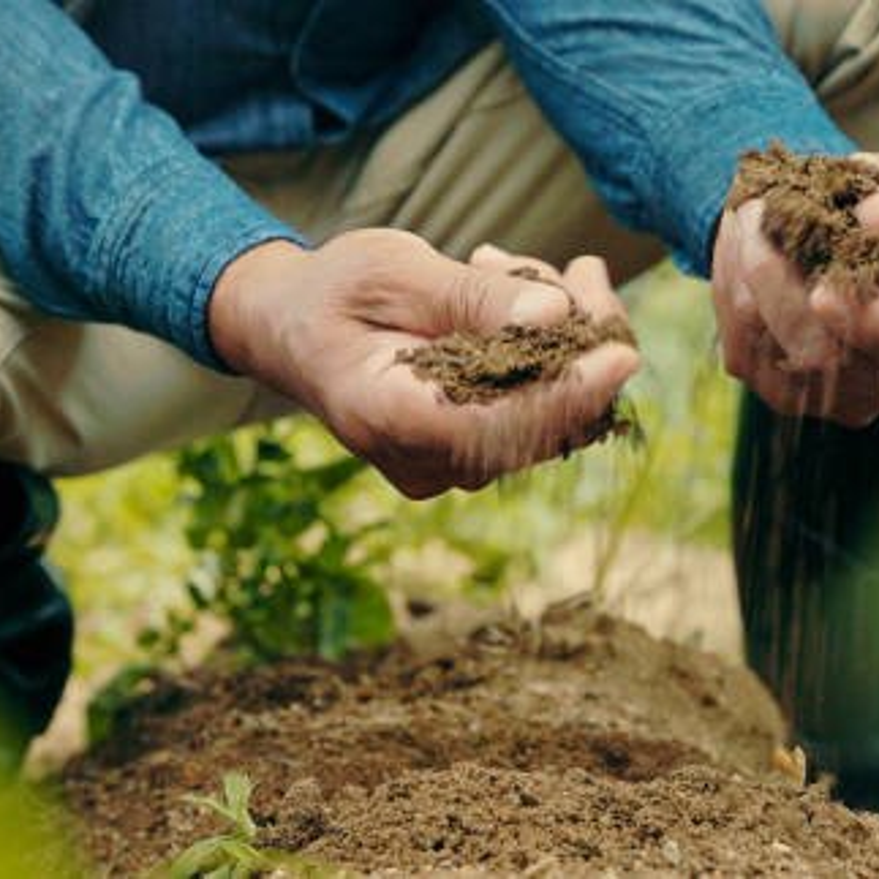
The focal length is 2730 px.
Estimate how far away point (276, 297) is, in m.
1.119
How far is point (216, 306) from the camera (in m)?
1.157
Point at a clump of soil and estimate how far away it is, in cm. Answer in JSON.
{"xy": [844, 240], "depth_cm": 104.2}
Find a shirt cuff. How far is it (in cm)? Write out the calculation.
Pixel: (719, 151)
Edges: (654, 224), (804, 83)
Span in the image = √((804 - 654)² + (224 - 83)²) = 206 px
Real span ≈ 9.3 cm
Distance = focal length × real span / span in the image = 2730 × 9.3 / 206 = 123.2 cm
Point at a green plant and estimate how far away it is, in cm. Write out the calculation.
Pixel: (281, 551)
Edges: (208, 442), (349, 651)
Span in the image = √((349 - 208)² + (651 - 442)²) = 252 px
Real span ≈ 14.4 cm
Distance = focal length × real span / span in the image = 2730 × 14.4 / 252 = 156.0 cm
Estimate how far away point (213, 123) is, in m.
1.383
